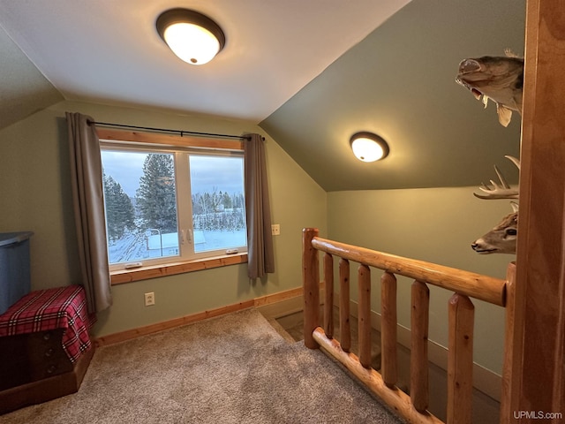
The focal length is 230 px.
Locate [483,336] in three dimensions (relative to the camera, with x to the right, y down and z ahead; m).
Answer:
(1.62, 1.01, 1.86)

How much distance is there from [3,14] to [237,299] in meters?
2.65

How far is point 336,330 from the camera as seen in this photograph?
9.09 ft

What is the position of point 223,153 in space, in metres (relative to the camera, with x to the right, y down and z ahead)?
(-0.67, -0.67, 2.63)

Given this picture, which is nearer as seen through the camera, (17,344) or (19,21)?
(19,21)

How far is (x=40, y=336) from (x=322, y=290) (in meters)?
2.76

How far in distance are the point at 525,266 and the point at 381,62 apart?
51.8 inches

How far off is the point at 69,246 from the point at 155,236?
0.65 m

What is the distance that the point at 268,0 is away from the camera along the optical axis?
40.4 inches

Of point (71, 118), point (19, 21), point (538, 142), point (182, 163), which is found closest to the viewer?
point (538, 142)

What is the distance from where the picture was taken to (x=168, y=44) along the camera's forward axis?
4.04ft

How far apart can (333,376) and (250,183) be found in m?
1.90

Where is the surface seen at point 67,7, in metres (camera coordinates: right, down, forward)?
(-0.98, -0.93, 1.04)

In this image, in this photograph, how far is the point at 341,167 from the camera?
254 centimetres

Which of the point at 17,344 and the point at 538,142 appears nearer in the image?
the point at 538,142

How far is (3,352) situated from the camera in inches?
54.7

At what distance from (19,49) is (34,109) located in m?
0.68

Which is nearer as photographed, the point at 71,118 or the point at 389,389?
the point at 389,389

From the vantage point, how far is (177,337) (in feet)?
7.11

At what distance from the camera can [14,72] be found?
4.56 ft

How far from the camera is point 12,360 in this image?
1.41 metres

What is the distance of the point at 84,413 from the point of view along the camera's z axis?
1.39m

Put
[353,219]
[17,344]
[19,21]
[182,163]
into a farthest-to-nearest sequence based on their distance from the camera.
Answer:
[353,219]
[182,163]
[17,344]
[19,21]
